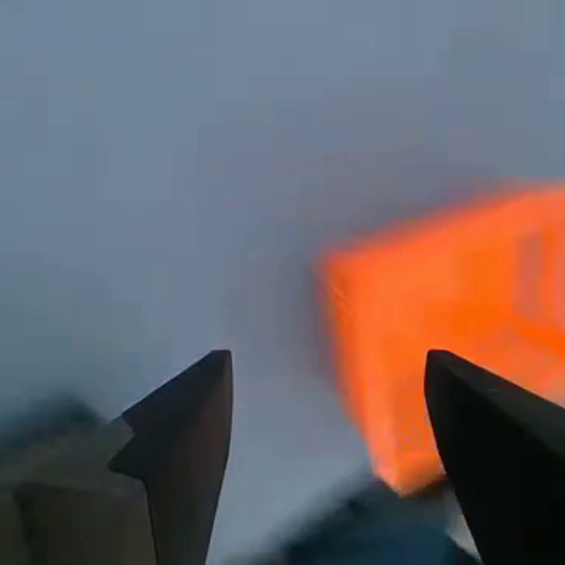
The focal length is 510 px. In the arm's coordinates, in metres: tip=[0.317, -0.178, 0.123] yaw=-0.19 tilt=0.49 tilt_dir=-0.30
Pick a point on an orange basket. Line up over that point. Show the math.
Orange basket: at (481, 283)
Going straight down, the gripper lands at: (156, 226)
Offset right in the image ≈ 0.196 m
Offset up in the image ≈ -0.061 m
Image right, in the arm's axes = (cos(yaw), sin(yaw)) = (cos(-0.19), sin(-0.19)) = (0.982, -0.189)
Image up, in the arm's axes = (-sin(yaw), cos(yaw)) = (0.189, 0.982)
Move = offset right · image right + offset up · image up = 0.196 · (0.982, -0.189) + (-0.061) · (0.189, 0.982) = (0.181, -0.097) m
New position = tip + move = (0.317, -0.178) + (0.181, -0.097) = (0.498, -0.275) m
Length of the move = √(0.181² + (-0.097)²) = 0.205 m
Lined up already (within 0.02 m)? 0.205 ≥ 0.02, so no
